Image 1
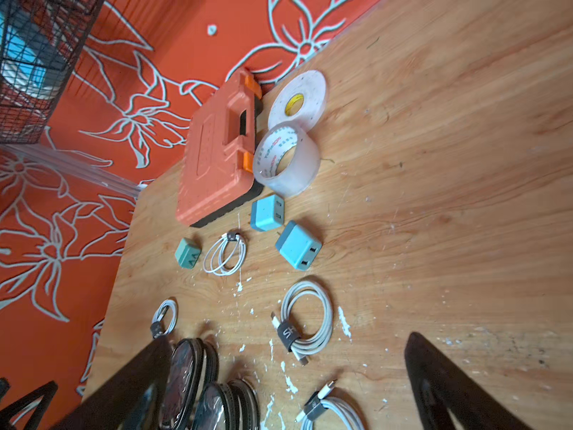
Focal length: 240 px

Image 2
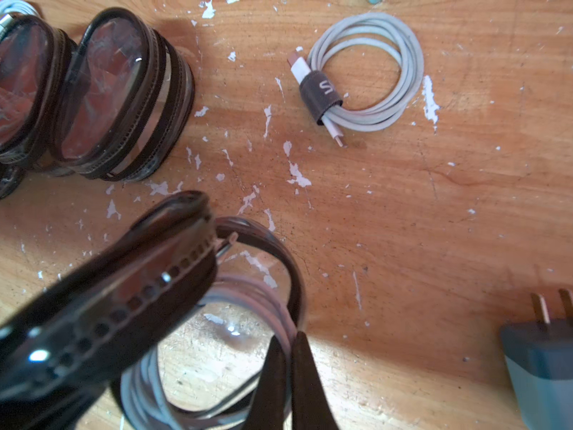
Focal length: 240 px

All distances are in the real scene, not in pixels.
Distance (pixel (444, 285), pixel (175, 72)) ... 21cm.
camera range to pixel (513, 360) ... 12cm.
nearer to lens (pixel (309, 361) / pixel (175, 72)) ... Pixel (309, 361).
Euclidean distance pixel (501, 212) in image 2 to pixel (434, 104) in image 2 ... 7cm.
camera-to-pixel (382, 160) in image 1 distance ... 28cm.
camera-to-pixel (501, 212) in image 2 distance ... 13cm.
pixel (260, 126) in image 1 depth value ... 47cm.
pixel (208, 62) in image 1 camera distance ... 49cm.
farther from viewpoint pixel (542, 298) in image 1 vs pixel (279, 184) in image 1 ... Pixel (279, 184) in image 1.
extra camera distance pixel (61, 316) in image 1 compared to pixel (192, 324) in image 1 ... 24cm.
